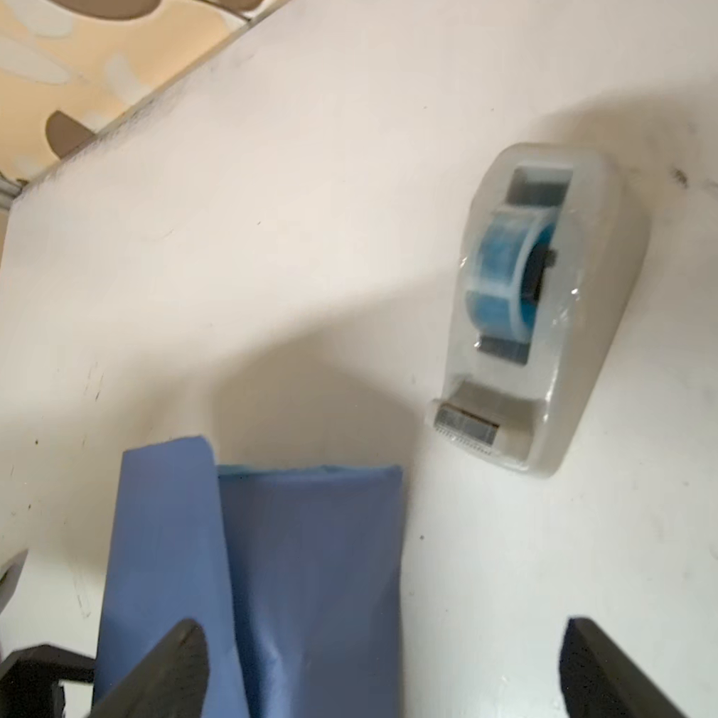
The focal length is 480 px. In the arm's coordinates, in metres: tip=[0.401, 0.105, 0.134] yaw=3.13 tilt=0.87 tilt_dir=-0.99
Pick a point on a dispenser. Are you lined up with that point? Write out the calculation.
Dispenser: at (534, 304)
Where the gripper would land if it went straight down: (546, 571)
Offset right in the image ≈ 0.015 m (measured parallel to the ground, though from here the point appears left of the landing spot)
Offset up in the image ≈ 0.090 m
Image right, in the arm's axes = (cos(yaw), sin(yaw)) = (cos(3.13), sin(3.13)) = (-1.000, 0.012)
Image up, in the arm's axes = (-sin(yaw), cos(yaw)) = (-0.012, -1.000)
Move = offset right * image right + offset up * image up = 0.015 * (-1.000, 0.012) + 0.090 * (-0.012, -1.000) = (-0.016, -0.090) m
New position = tip + move = (0.401, 0.105) + (-0.016, -0.090) = (0.385, 0.015) m
Length of the move = sqrt((-0.016)^2 + (-0.090)^2) = 0.091 m
Lined up (within 0.02 m)? 0.091 >= 0.02, so no
